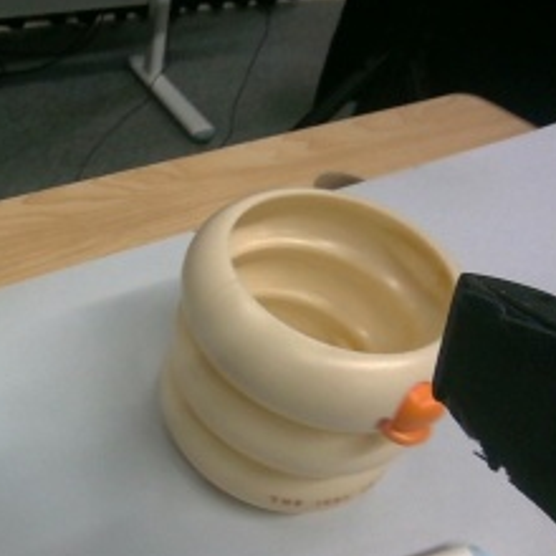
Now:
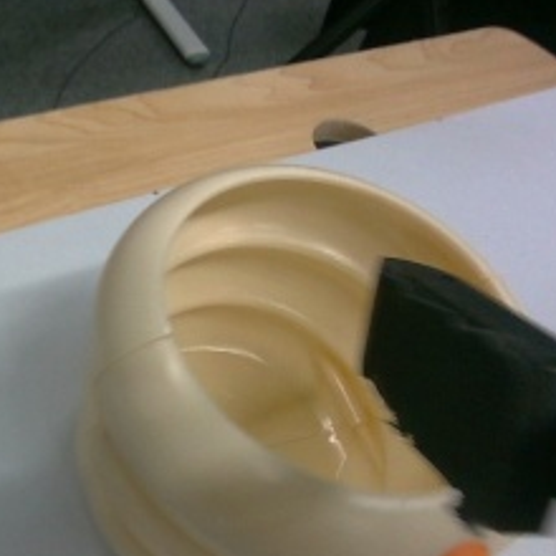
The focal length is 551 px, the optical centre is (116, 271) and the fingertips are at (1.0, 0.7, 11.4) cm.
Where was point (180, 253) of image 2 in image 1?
[235, 249]
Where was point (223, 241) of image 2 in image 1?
[261, 243]
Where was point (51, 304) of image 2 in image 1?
[124, 313]
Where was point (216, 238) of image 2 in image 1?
[256, 241]
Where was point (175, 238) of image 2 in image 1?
[232, 229]
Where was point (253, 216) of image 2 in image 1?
[280, 226]
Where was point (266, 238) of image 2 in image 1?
[290, 242]
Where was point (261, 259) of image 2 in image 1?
[288, 260]
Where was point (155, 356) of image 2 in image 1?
[232, 293]
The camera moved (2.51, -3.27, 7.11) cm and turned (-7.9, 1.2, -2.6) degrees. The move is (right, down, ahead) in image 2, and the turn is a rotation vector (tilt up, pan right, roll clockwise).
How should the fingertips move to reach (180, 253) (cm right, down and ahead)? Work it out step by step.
In image 1: (235, 249)
Lens distortion: small
Corrected for the turn = (235, 249) rotated by (7.9, -1.2, 2.6) degrees = (227, 178)
Disparity in y = 178 − 253 = -75 px
Pixels from centre = 178 − 271 = -93 px
Depth = (focal length × move down − pixels from centre × move ahead) / disparity = (551 × (-3.27) − (-93) × 7.11) / (-75) = (-1801.77 − (-661.23)) / (-75) = -1140.54 / (-75) = 15.2 cm
Right of the camera = (x − centre x) × depth / focal length = (180 − 116) × 15.2 / 551 = 1.8 cm
Down from the camera = (y − centre y) × depth / focal length = (253 − 271) × 15.2 / 551 = -0.5 cm
Offset = (right, down, depth) − fingertips = (1.8, -0.5, 15.2) − (1.0, 0.7, 11.4) = (0.8, -1.2, 3.8) cm
Between the fingers? no
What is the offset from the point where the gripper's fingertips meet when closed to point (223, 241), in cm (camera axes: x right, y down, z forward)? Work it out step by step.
In image 1: (261, 243)
Lens distortion: small
Corrected for the turn = (261, 243) rotated by (7.9, -1.2, 2.6) degrees = (254, 173)
Disparity in y = 173 − 241 = -68 px
Pixels from centre = 173 − 271 = -98 px
Depth = (focal length × move down − pixels from centre × move ahead) / disparity = (551 × (-3.27) − (-98) × 7.11) / (-68) = (-1801.77 − (-696.78)) / (-68) = -1104.99 / (-68) = 16.2 cm
Right of the camera = (x − centre x) × depth / focal length = (223 − 116) × 16.2 / 551 = 3.1 cm
Down from the camera = (y − centre y) × depth / focal length = (241 − 271) × 16.2 / 551 = -0.9 cm
Offset = (right, down, depth) − fingertips = (3.1, -0.9, 16.2) − (1.0, 0.7, 11.4) = (2.1, -1.6, 4.8) cm
Between the fingers? no
